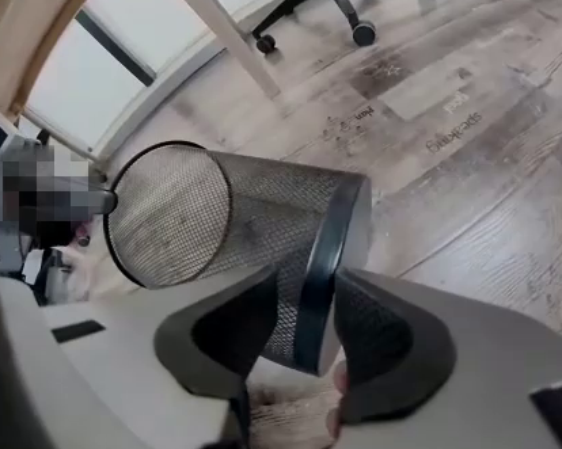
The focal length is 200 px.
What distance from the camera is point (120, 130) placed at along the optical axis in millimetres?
1027

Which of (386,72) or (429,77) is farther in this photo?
(386,72)

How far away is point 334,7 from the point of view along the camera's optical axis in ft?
1.631

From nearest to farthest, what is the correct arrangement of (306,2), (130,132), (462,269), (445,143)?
(462,269) → (445,143) → (306,2) → (130,132)

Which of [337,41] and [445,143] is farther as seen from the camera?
[337,41]

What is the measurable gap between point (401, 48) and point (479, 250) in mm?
473

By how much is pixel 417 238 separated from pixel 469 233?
71 mm

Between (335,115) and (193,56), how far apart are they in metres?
0.959

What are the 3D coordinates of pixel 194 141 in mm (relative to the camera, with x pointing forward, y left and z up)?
(605, 284, 252)

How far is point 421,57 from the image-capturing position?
0.286 meters

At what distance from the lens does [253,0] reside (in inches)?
30.41

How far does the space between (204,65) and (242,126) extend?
73.0 centimetres

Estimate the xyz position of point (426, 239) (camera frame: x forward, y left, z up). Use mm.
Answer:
(242, -194, -29)

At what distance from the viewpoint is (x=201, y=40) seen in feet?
2.843

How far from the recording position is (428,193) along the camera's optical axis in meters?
0.250

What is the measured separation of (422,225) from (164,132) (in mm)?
953

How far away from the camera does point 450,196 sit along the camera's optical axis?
0.233 metres

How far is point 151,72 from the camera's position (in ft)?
3.280

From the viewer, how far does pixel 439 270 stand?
0.742ft

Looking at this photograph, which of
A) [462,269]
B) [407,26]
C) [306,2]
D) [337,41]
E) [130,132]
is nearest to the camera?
[462,269]

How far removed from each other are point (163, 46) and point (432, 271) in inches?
64.16

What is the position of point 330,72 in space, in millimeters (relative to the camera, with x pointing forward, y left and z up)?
(404, -117, 371)

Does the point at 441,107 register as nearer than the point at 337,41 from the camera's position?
Yes
